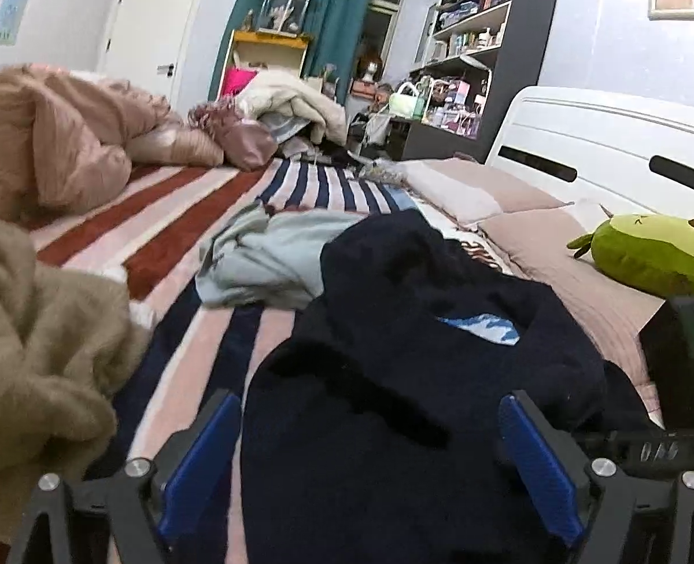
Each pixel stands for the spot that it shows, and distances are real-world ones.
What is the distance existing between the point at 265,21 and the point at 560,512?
3.140 metres

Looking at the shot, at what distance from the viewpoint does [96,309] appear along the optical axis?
230mm

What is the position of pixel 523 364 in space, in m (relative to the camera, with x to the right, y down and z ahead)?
(0.170, 0.079, 0.306)

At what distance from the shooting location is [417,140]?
1504mm

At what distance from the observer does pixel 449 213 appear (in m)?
1.008

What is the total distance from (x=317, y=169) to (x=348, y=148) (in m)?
1.203

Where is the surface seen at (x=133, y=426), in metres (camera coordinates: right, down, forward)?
(-0.154, 0.100, 0.204)

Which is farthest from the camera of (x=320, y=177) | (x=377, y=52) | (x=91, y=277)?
(x=377, y=52)

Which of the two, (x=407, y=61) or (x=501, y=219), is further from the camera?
(x=407, y=61)

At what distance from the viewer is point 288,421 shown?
0.243 meters

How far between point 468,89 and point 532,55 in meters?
0.637

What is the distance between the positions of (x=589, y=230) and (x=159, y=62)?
3.343 m

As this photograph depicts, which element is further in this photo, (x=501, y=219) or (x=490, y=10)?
(x=490, y=10)

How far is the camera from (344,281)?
1.126 feet

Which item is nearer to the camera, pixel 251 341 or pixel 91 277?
pixel 91 277

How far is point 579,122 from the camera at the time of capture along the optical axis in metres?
0.967

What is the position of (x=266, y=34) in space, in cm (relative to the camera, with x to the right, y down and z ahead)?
(-66.0, -193.6, 223.9)

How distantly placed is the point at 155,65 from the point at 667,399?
3561mm

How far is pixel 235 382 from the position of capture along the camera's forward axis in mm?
279

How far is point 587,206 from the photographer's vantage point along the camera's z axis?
2.800 ft

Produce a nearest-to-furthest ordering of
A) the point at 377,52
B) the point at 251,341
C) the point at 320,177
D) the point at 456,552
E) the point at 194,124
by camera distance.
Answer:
the point at 456,552, the point at 251,341, the point at 194,124, the point at 320,177, the point at 377,52

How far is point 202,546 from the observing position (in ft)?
0.480

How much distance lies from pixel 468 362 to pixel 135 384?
0.298 metres
